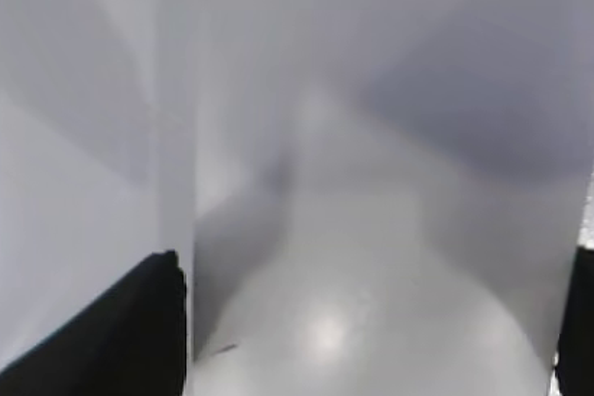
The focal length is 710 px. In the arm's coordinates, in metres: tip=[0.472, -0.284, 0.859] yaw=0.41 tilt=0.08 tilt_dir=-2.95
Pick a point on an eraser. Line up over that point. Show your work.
Eraser: at (393, 188)
Spot straight below the gripper: (368, 294)
Error right in the picture ≈ 0.004 m
Error up in the picture ≈ 0.024 m
Picture right, in the arm's axes = (cos(yaw), sin(yaw)) = (cos(0.41), sin(0.41)) = (0.917, 0.399)
Picture up, in the arm's axes = (-sin(yaw), cos(yaw)) = (-0.399, 0.917)
Move = error right * picture right + error up * picture up = 0.004 * (0.917, 0.399) + 0.024 * (-0.399, 0.917) = (-0.006, 0.024) m
Goal = tip + move = (0.472, -0.284) + (-0.006, 0.024) = (0.466, -0.260) m
Distance to move = sqrt((-0.006)^2 + 0.024^2) = 0.025 m
Lined up before moving (within 0.02 m)? 0.025 >= 0.02, so no
